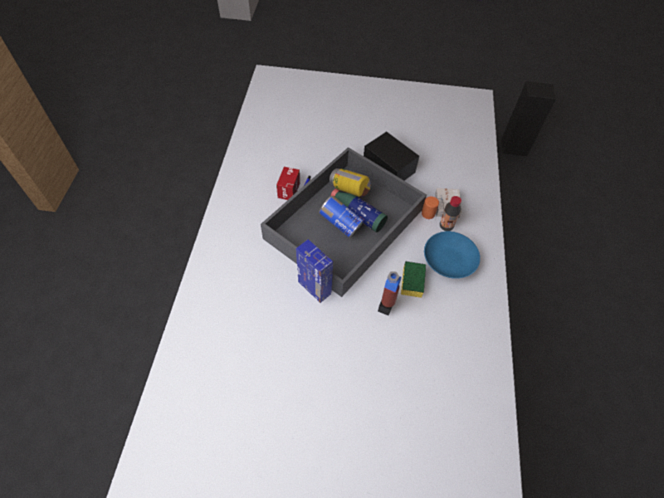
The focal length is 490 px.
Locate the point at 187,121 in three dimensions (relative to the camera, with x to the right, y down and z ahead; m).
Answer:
(-0.768, -0.680, 2.626)

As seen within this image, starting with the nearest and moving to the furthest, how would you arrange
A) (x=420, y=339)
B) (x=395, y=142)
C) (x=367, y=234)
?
1. (x=420, y=339)
2. (x=367, y=234)
3. (x=395, y=142)

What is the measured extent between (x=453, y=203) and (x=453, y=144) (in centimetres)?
38.6

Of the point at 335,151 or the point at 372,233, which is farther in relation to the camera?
the point at 335,151

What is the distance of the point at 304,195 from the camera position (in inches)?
58.68

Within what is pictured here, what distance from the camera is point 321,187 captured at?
155.9cm

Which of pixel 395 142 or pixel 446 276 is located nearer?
pixel 446 276

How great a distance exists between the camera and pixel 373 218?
1436 mm

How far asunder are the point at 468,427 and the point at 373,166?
79.8 cm

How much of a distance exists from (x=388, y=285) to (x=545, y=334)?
1093 millimetres

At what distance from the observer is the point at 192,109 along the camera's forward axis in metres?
2.680

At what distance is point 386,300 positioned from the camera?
127.4 cm

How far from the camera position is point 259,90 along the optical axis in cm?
181.7

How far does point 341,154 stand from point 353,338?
1.936ft

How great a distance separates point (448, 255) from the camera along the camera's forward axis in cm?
143.6

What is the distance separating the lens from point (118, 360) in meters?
1.895

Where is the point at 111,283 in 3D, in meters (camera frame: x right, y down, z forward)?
(-0.930, 0.145, 2.078)
